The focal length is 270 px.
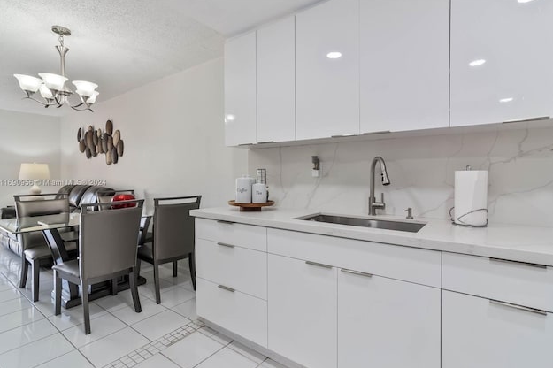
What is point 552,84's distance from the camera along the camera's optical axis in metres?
1.14

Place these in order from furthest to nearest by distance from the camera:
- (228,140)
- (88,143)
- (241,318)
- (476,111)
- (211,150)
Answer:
(88,143) > (211,150) > (228,140) > (241,318) > (476,111)

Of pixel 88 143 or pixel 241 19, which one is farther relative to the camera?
pixel 88 143

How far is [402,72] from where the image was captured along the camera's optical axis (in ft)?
4.85

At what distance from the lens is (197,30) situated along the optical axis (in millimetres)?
2381

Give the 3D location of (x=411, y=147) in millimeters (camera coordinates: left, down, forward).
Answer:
(-885, -241, 1770)

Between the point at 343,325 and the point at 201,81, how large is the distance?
2.83 meters

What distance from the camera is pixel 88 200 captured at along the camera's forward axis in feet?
13.6

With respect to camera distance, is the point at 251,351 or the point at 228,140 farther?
the point at 228,140

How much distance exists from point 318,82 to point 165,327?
2.14m

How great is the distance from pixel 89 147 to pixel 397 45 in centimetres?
531

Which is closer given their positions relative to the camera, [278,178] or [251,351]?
[251,351]

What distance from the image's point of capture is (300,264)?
153cm

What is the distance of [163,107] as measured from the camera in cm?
360

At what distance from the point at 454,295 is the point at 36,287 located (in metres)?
3.31

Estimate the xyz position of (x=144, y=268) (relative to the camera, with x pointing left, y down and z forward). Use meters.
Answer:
(1.69, 1.08, 3.47)

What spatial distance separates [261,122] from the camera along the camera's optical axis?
6.81 feet

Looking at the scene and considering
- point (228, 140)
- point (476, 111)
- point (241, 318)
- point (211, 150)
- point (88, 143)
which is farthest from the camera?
point (88, 143)

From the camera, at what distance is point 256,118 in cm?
210

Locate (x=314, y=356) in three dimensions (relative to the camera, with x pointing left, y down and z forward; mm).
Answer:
(-209, 948, 1488)

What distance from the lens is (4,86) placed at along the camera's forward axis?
390 centimetres

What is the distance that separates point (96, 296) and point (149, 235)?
0.76m

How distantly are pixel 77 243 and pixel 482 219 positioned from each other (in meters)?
3.26
